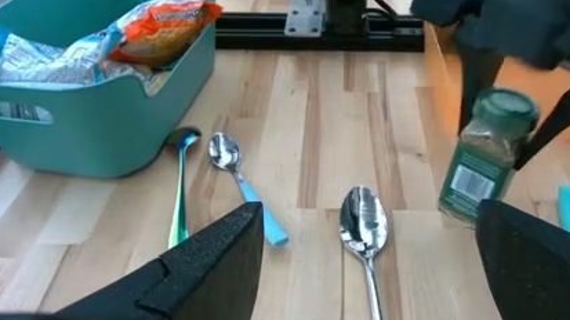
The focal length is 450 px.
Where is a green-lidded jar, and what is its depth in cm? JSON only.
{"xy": [500, 127], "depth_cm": 31.9}
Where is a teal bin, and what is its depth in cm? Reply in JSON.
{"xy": [104, 135], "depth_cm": 38.6}
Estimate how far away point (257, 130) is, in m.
0.49
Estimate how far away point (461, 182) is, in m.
0.37
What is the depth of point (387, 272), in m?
0.36
